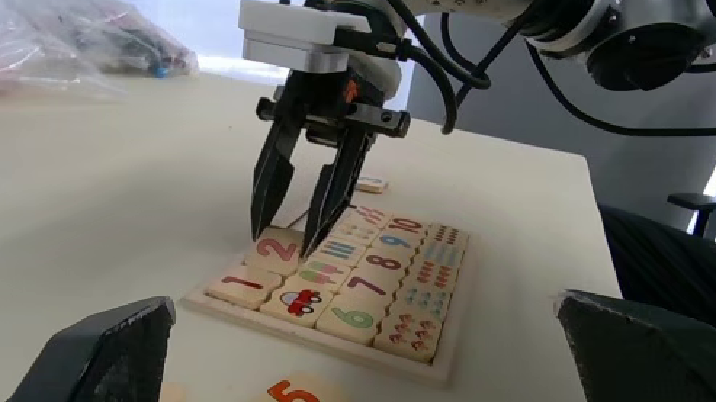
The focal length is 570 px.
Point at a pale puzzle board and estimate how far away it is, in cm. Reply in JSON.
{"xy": [376, 298], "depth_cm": 30.8}
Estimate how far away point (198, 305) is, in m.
0.283
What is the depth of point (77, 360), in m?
0.067
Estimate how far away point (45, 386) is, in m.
0.064
